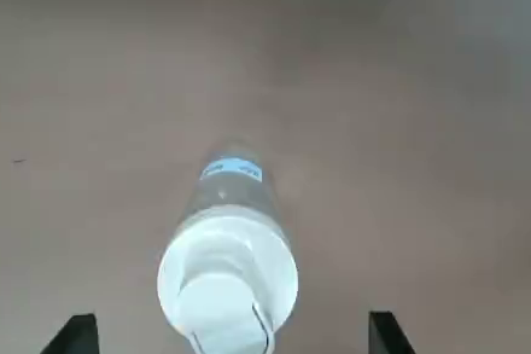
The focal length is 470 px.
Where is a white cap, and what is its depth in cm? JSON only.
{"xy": [228, 268], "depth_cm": 16.7}
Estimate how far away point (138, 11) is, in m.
0.40
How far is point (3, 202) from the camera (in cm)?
41.2
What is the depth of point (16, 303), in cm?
42.5
